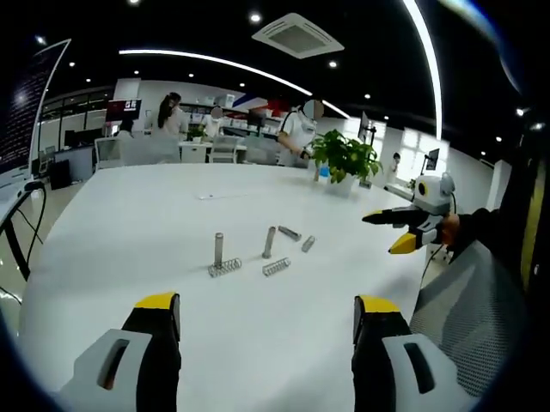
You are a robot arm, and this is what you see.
Find the depth of the spot at (x=273, y=351). (Unit: cm) Digits only.

15.4

Camera distance of the spot at (x=212, y=345)? (Unit: cm) Digits only.

14.7

From where this photo was taken, how far away is the spot at (x=358, y=215)? (Unit: cm) Digits only.

64.0

